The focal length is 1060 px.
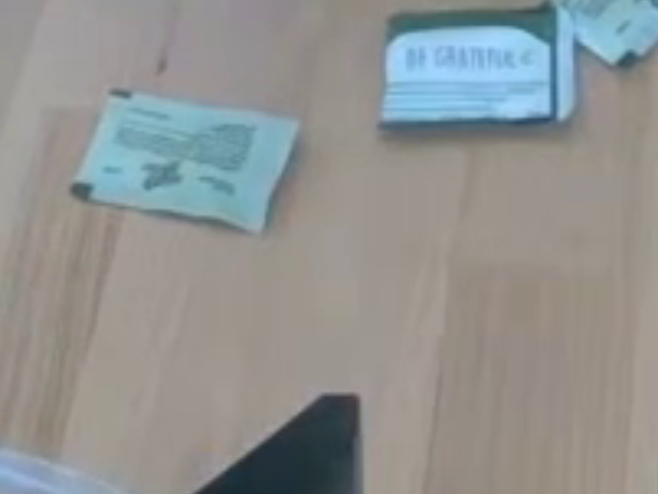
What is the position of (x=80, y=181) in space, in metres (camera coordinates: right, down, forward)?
(-0.070, -0.018, 0.307)

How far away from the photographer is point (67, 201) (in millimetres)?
306

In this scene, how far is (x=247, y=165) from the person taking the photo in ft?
0.968

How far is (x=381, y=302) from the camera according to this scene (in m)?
0.269

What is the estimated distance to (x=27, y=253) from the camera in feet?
0.986

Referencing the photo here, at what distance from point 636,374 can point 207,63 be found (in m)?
0.154

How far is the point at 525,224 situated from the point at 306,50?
8.6 centimetres

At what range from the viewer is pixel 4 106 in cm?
32.7

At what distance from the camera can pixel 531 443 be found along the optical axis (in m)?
0.244

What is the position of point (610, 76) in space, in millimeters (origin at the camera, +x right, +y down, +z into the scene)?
(77, -46, 285)

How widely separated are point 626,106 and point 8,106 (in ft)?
0.594

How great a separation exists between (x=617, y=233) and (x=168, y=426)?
12.2 cm

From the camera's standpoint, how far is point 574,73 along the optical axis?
28.7 centimetres

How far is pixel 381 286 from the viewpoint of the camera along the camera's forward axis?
271mm

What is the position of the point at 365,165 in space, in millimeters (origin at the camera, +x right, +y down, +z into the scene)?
(10, -22, 289)

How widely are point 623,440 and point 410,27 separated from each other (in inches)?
5.23

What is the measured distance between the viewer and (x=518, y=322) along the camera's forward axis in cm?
25.8
